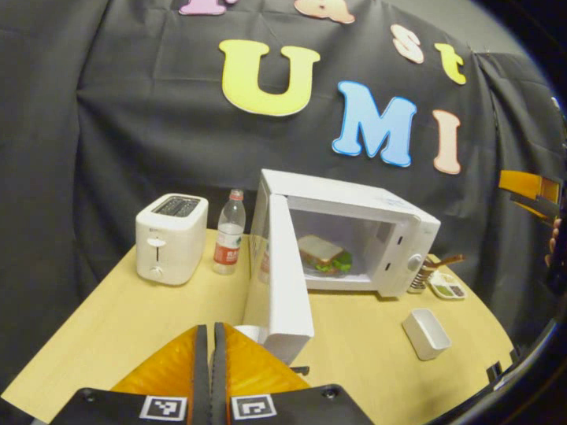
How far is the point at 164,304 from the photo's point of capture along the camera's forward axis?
44.2 cm

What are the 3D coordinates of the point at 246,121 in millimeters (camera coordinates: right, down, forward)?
(-105, -339, 776)

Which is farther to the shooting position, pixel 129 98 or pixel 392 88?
pixel 392 88

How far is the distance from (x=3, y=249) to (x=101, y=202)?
0.42 m

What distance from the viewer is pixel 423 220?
55.7cm

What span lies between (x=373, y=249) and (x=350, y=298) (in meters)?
0.17

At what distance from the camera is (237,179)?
32.10 inches

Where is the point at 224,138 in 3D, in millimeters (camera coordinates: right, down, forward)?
(-183, -277, 772)

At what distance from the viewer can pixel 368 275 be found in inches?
26.87

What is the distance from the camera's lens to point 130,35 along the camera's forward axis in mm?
560

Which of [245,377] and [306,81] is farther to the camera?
[306,81]

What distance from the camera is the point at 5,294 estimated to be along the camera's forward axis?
0.36 m

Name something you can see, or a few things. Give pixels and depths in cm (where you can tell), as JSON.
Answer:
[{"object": "table", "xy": [96, 336], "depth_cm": 29.6}, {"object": "small dish", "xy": [446, 288]}, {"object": "plastic bottle", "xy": [228, 233], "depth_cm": 58.8}, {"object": "small white tray", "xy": [426, 333]}, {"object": "white toaster", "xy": [170, 237], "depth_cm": 46.9}, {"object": "white microwave", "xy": [394, 229], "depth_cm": 59.4}]

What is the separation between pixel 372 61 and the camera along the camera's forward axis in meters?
0.81

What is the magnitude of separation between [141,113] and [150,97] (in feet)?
0.23

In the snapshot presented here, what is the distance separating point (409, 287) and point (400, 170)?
20.41 inches

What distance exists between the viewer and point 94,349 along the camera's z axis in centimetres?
27.0

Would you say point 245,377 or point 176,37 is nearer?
point 245,377
